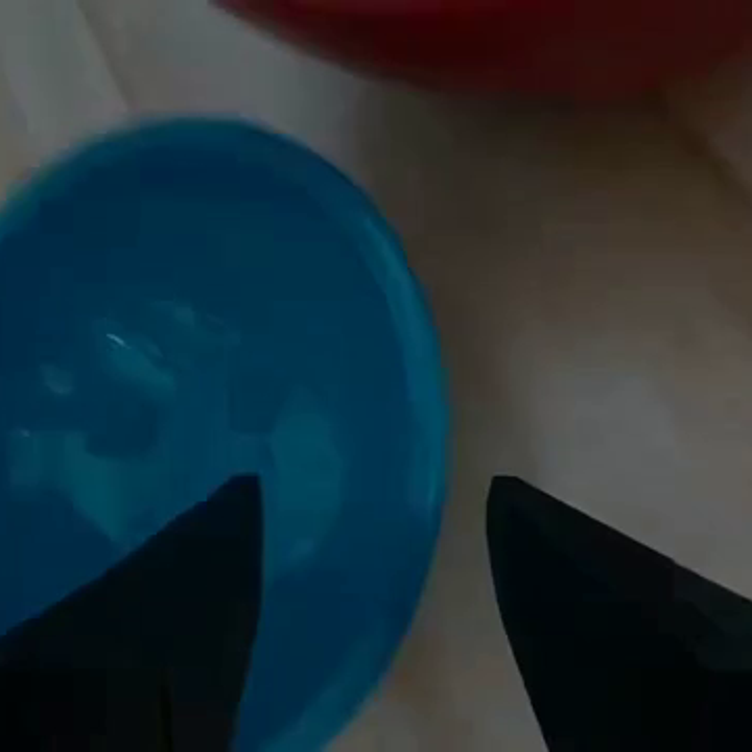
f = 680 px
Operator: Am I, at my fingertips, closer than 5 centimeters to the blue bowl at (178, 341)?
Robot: No
